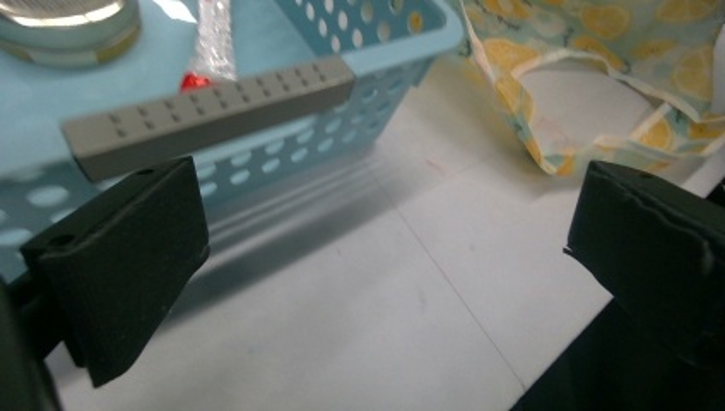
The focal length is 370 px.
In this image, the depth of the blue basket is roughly 138 millimetres.
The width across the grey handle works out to 16 millimetres.
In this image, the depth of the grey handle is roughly 99 millimetres.
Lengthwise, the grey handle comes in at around 80 millimetres.
